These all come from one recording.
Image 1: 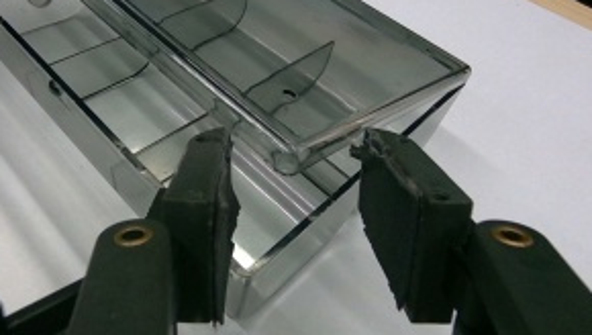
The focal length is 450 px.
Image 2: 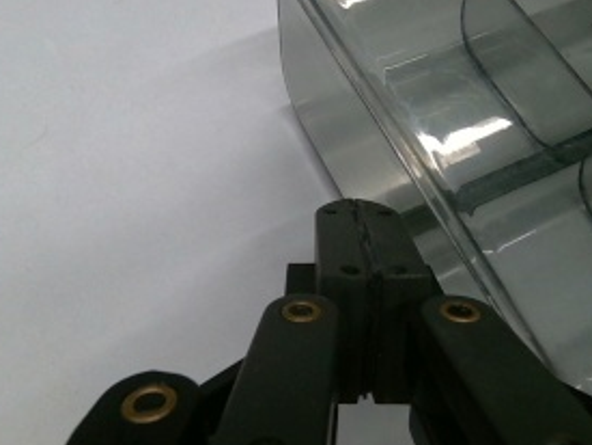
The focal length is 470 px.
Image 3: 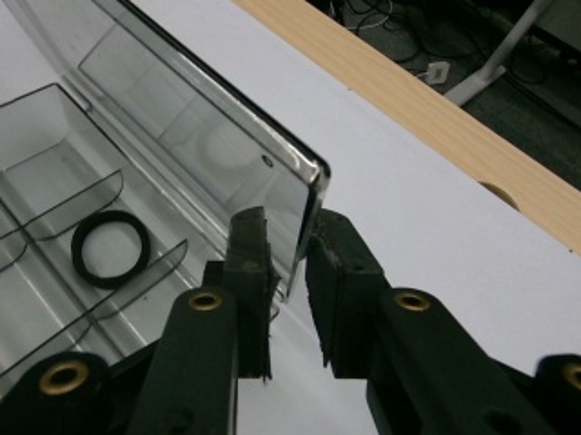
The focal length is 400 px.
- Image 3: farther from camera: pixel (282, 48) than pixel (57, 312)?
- yes
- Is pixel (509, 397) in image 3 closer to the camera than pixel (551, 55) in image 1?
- yes
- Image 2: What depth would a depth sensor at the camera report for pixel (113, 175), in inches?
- 5.3 in
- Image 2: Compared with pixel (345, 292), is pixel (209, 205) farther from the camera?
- yes
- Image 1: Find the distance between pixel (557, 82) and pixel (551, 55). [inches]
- 1.1 in
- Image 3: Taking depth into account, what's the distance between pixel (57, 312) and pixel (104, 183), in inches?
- 2.9 in
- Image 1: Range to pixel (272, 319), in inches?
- 5.9 in
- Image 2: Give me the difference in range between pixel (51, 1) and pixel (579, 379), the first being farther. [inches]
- 2.6 in
